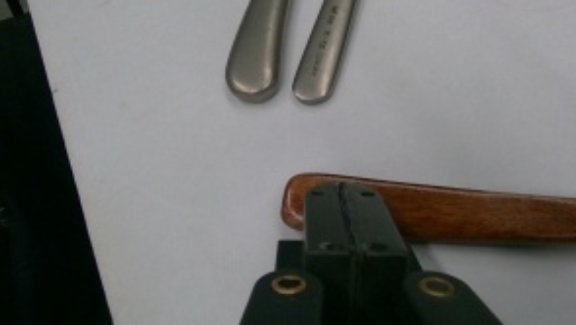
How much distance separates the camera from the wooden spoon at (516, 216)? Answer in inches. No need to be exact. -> 4 inches.
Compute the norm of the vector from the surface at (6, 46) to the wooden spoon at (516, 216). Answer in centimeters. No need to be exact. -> 32 centimeters.
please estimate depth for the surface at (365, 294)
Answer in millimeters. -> 71 millimeters.
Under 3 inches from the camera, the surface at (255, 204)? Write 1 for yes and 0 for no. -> 0
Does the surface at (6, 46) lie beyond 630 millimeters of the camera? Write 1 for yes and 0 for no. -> 0
